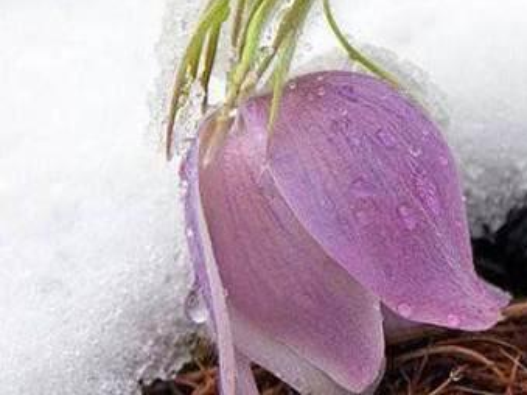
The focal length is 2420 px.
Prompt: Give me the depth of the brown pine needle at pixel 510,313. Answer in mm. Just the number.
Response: 301

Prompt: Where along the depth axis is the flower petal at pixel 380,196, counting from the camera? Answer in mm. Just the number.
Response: 264

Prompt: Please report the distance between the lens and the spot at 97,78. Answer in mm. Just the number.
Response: 348

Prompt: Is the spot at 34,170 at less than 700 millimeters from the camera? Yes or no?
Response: Yes

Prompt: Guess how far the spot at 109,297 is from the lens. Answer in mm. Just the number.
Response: 301

